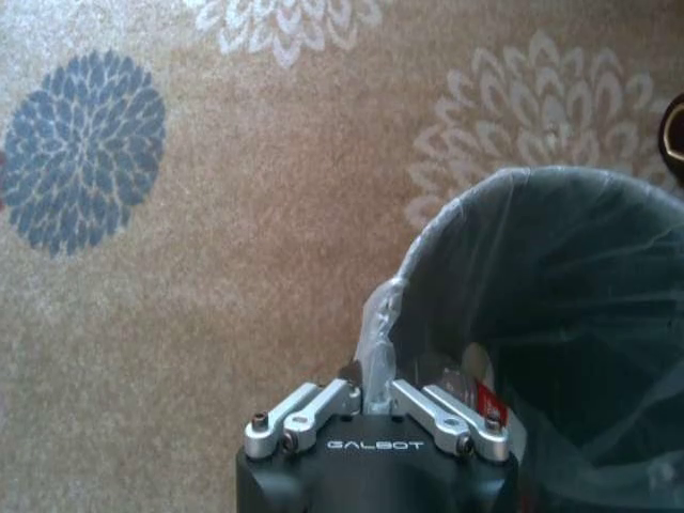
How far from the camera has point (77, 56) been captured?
2.054 feet

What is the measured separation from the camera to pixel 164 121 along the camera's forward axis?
58.6 cm

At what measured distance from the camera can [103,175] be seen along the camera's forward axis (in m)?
0.579

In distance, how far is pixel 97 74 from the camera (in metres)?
0.612

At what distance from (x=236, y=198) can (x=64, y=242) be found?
294 millimetres

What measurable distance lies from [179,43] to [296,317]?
432mm

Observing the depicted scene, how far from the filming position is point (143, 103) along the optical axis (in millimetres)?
587

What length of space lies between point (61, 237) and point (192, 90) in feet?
0.932

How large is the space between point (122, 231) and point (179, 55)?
0.824 feet

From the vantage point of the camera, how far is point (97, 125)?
1.963 ft

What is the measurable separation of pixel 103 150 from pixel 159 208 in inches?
5.40

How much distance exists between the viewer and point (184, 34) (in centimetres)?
61.8

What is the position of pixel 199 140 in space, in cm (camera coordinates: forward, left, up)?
(58.1, 24.6, 15.2)

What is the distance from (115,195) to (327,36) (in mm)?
419

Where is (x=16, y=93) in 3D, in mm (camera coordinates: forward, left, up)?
(628, 598, 228)

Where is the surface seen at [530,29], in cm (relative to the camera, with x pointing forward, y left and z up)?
(58.1, -31.1, 29.3)

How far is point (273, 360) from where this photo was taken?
501 millimetres

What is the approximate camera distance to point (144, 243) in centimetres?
55.7
